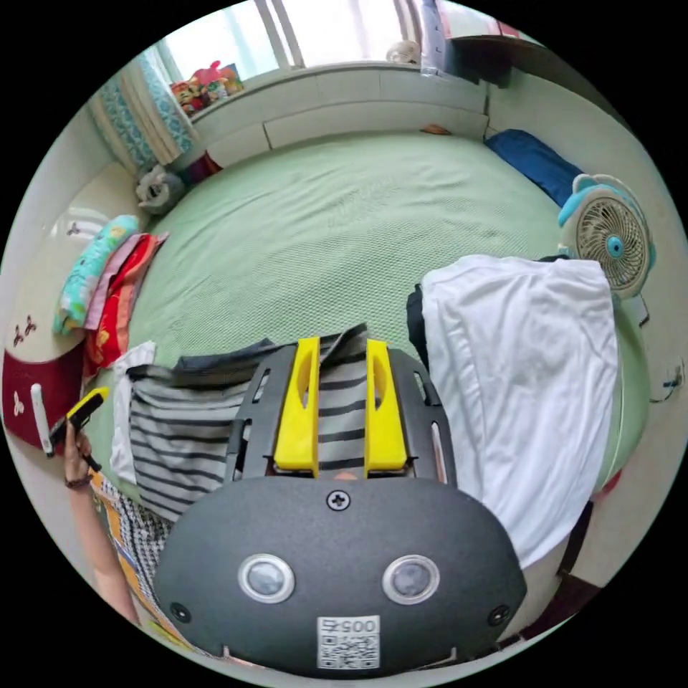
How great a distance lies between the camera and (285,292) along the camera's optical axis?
35.5 cm

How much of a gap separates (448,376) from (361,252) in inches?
11.73

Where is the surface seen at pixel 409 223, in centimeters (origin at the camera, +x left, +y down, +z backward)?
(-13.9, -27.4, -37.1)

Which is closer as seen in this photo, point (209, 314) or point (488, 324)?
point (488, 324)

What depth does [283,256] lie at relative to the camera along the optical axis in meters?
0.389

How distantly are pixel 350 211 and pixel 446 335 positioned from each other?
0.422 m

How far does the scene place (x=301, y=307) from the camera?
33.9 cm

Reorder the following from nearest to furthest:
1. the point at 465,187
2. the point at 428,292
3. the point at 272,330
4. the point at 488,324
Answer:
the point at 488,324 → the point at 428,292 → the point at 272,330 → the point at 465,187

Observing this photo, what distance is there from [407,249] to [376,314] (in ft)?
0.518

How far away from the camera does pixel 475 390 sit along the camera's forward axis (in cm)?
14.2

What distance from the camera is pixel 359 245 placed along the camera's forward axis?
365 mm

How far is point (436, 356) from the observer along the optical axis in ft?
0.536

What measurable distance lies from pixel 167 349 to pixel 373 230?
21.39 inches

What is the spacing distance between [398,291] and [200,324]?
0.410 m

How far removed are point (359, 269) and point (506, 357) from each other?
281mm

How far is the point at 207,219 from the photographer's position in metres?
0.547

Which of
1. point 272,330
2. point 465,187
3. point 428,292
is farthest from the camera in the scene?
point 465,187

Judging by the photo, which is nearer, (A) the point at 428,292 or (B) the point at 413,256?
(A) the point at 428,292

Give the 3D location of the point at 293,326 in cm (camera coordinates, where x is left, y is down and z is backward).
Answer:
(8.7, -4.2, -33.0)

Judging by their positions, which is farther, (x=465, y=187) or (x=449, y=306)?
(x=465, y=187)

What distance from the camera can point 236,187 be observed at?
61.1cm

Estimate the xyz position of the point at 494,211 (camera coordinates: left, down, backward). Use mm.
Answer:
(-395, -370, -365)

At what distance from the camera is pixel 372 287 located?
12.96 inches
